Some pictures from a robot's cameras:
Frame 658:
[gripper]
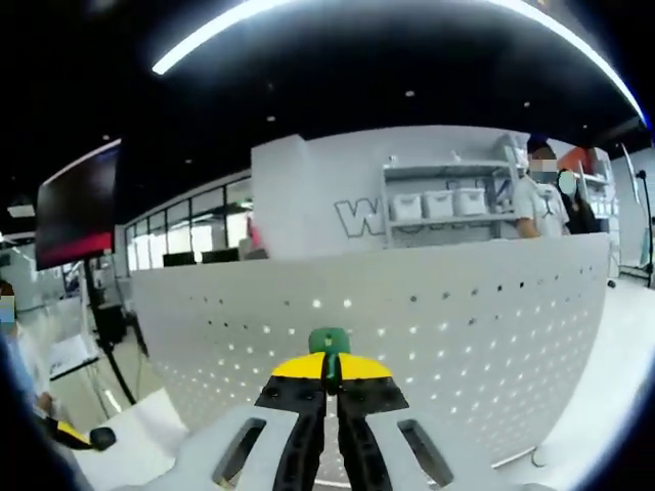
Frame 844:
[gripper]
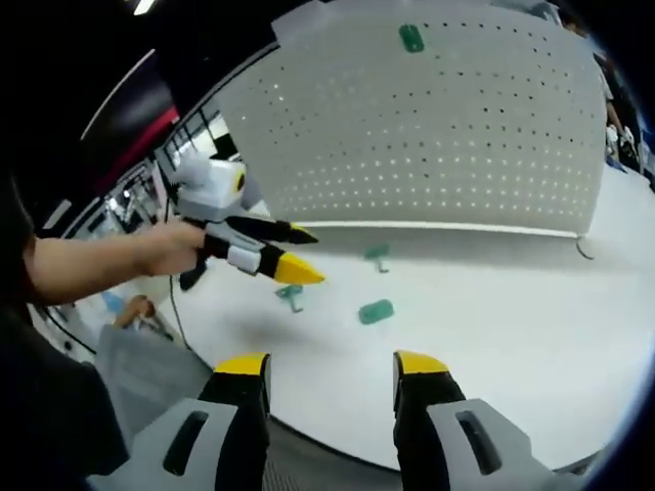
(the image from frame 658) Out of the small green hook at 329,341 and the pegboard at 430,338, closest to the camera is the small green hook.
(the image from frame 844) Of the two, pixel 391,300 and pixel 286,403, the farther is pixel 391,300.
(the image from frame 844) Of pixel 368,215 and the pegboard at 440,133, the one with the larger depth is pixel 368,215.
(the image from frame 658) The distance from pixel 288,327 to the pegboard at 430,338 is 0.120 m.
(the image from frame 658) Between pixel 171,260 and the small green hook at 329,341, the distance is 3.045 m.
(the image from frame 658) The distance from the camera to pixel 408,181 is 2.333 m.
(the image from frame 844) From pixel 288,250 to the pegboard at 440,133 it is 0.355 m.
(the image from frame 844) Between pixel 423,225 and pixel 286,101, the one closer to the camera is pixel 286,101.
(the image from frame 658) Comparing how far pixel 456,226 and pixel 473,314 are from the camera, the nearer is pixel 473,314.
